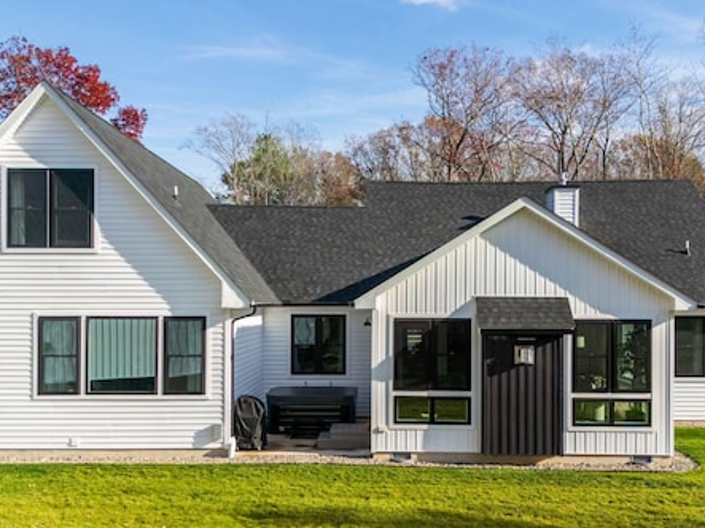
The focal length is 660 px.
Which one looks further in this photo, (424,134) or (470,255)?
(424,134)

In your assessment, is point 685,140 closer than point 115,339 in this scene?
No

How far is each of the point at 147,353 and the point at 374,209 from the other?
28.7ft

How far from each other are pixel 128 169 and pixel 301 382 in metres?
6.66

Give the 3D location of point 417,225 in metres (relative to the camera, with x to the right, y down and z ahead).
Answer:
(1.74, -1.05, 17.99)

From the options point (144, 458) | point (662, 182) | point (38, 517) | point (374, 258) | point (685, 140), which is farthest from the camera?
point (685, 140)

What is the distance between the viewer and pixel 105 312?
11.7 metres

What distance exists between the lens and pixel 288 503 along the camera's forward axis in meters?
8.92

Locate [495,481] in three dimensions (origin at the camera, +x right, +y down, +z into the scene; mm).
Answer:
(2204, 3361, 10404)

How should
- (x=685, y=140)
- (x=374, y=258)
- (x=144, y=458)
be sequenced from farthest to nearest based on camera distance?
(x=685, y=140)
(x=374, y=258)
(x=144, y=458)

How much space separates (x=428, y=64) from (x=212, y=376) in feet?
102

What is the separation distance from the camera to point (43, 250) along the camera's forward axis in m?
11.6

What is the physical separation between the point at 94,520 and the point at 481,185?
14.6 metres

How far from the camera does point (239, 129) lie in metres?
45.8

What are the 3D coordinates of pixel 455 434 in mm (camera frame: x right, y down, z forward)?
(1779, 2962, 11600)

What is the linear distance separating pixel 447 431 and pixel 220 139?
37781mm

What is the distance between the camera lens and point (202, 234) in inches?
553

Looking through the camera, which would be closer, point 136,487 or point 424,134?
point 136,487

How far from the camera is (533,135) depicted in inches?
1526

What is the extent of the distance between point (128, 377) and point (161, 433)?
1.17m

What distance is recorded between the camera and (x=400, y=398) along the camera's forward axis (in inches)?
459

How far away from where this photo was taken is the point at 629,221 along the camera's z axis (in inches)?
726

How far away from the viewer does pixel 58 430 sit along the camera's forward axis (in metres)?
11.6
